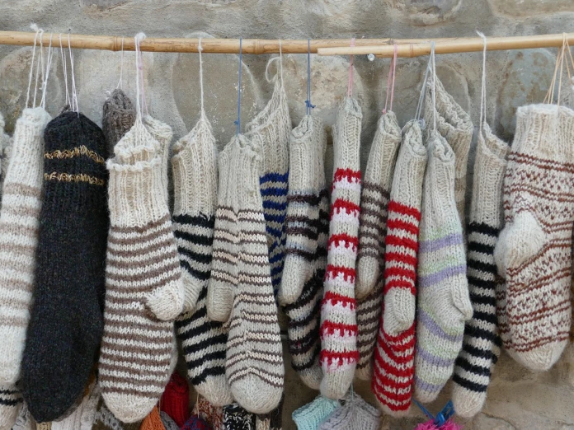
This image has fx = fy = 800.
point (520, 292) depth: 106 centimetres
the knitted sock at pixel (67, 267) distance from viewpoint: 105 centimetres
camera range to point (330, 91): 118 centimetres
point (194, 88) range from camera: 119 centimetres
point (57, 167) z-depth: 105 centimetres
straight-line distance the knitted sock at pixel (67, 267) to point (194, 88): 33 centimetres
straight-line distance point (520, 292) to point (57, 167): 63 centimetres
